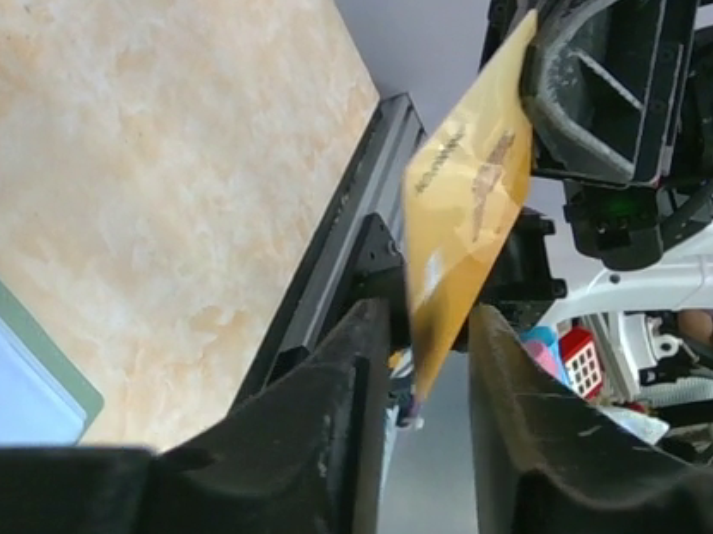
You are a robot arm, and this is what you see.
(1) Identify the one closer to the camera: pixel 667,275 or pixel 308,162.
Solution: Pixel 667,275
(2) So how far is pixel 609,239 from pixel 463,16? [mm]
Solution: 437 millimeters
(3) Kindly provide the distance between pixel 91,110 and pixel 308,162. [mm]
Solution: 215 millimeters
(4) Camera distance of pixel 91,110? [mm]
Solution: 378 millimeters
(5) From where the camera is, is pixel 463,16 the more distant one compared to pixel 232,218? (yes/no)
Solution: Yes
